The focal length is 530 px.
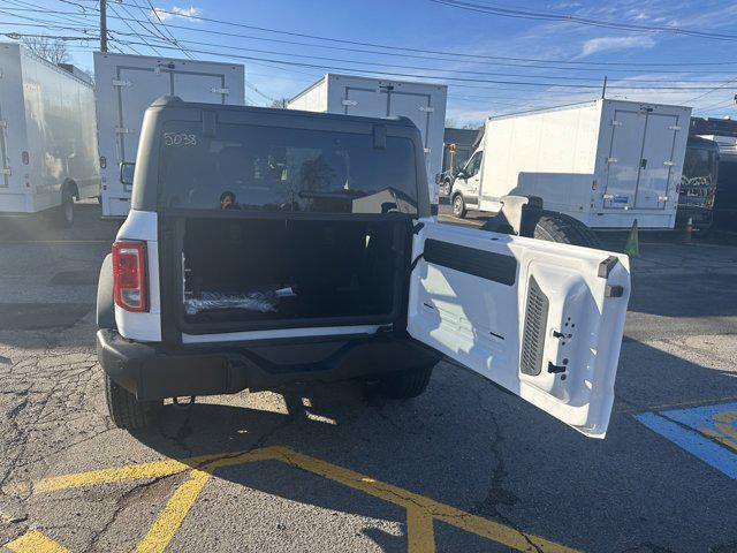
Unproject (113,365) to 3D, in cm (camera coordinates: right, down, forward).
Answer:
(-141, 49, 292)

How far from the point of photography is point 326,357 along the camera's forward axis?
10.8ft

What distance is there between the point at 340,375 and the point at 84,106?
1501 centimetres

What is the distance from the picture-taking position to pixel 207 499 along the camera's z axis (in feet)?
9.65

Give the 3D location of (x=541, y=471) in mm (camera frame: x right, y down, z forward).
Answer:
(1108, 1247, 3383)

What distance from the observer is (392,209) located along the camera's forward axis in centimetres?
357

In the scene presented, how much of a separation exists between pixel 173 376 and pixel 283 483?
2.98 feet

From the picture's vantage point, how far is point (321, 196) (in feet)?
11.0

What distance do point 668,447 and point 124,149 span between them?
390 inches

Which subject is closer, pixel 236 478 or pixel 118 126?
pixel 236 478

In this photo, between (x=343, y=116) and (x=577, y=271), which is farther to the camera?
(x=343, y=116)

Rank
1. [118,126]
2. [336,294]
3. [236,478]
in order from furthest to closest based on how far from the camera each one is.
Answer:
1. [118,126]
2. [336,294]
3. [236,478]

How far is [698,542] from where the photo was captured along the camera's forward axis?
9.07ft

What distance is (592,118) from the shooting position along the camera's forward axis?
12664 mm

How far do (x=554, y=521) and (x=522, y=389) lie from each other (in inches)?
31.9

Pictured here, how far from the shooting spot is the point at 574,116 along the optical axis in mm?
13227

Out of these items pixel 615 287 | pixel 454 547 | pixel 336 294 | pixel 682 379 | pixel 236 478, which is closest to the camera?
pixel 615 287

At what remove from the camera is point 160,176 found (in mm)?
2957

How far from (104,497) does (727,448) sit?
13.4ft

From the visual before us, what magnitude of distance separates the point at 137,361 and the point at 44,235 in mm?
11117

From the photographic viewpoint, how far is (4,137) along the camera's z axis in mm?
9867

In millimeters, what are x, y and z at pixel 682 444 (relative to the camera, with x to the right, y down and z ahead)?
(2250, 1201, 3795)

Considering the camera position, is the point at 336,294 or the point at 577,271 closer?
the point at 577,271
